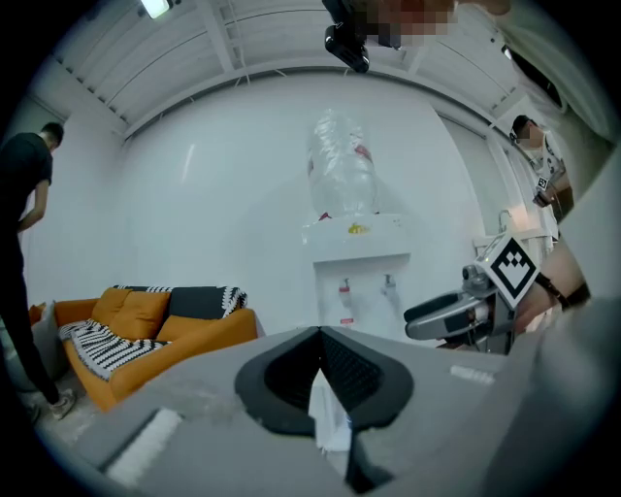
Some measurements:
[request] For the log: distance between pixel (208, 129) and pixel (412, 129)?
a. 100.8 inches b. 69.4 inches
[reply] b
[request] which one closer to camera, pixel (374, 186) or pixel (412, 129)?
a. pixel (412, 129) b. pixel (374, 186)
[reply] b
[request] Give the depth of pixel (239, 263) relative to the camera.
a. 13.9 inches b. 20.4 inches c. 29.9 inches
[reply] c
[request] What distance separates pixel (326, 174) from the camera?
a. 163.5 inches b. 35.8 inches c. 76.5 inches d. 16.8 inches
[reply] d
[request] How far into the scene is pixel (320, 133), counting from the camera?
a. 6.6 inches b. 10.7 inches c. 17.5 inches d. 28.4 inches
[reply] c
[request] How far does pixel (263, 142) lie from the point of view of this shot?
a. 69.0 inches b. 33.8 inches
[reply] b
